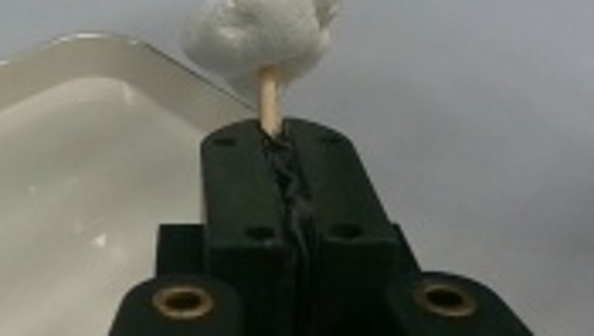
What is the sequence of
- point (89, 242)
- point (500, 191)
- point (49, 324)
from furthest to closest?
point (500, 191) > point (89, 242) > point (49, 324)

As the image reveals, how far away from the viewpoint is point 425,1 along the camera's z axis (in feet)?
1.38

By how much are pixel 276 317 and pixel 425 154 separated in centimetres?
23.9

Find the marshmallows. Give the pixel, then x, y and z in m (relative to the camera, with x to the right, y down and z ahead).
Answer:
(269, 8), at (-0.005, -0.029, 0.133)

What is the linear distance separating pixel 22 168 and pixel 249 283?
20.3 centimetres

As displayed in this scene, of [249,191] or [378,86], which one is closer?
[249,191]

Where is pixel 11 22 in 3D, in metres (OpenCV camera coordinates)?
(-0.135, -0.069, 0.334)

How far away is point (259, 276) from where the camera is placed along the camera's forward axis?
0.08 metres

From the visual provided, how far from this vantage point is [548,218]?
29.7 cm

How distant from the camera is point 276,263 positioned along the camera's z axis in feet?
0.27

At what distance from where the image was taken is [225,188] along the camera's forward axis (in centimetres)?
9.4

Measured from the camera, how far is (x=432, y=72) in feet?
1.19

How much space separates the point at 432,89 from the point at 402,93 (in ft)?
0.05

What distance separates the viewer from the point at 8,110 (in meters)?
0.28

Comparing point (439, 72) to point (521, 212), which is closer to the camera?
point (521, 212)

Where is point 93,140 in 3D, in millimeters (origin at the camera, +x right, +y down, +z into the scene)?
(-79, -11, 278)

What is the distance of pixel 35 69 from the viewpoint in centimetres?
28.9

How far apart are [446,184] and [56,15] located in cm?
19.8
